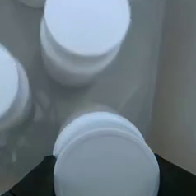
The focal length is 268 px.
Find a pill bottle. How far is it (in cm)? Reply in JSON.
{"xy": [105, 175], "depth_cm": 8.6}
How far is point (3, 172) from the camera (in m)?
0.159
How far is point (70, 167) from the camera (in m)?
0.085
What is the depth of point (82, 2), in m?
0.100
